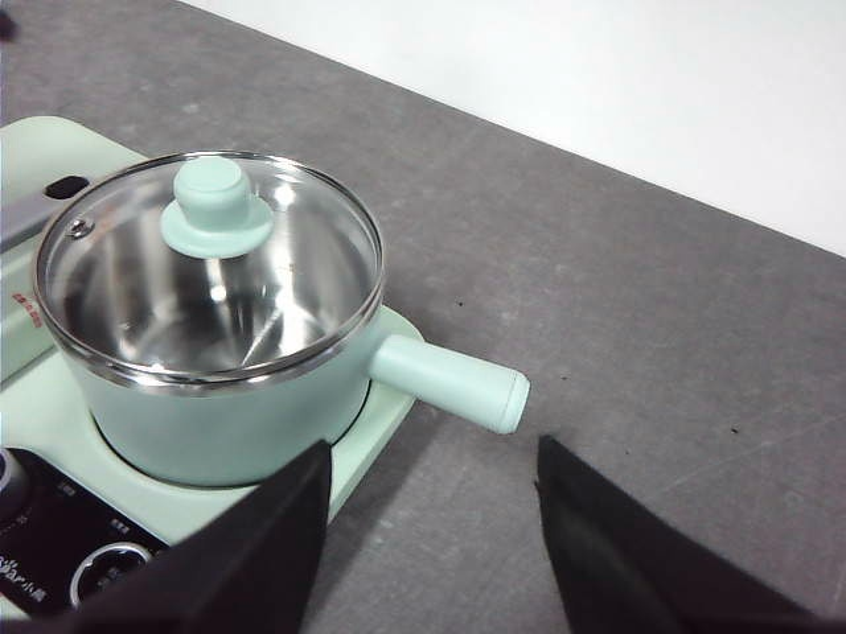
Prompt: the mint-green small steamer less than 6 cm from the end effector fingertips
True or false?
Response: False

